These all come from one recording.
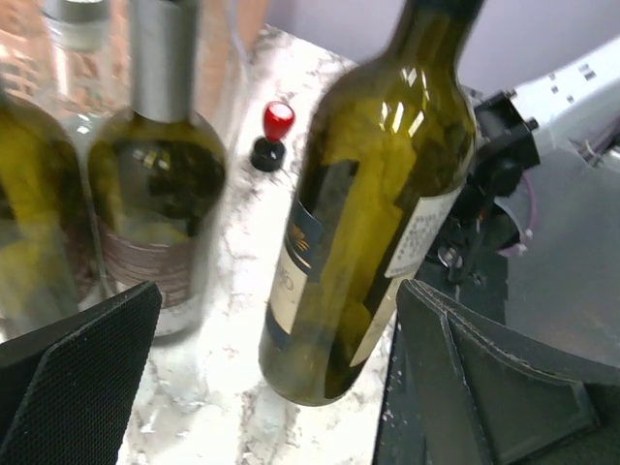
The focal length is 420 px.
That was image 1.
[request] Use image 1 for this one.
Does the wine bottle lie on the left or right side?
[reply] left
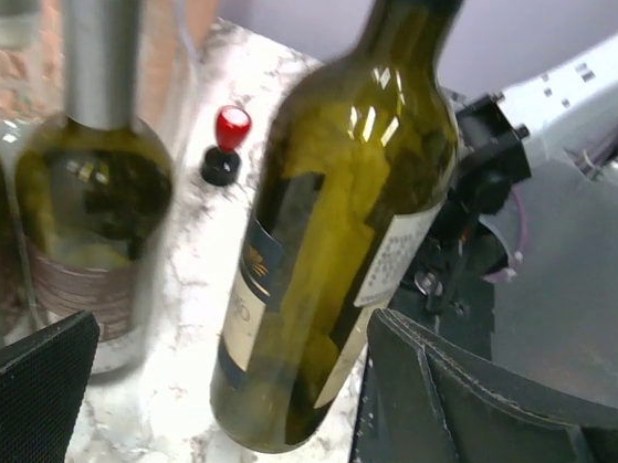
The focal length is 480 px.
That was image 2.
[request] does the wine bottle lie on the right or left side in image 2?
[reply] left
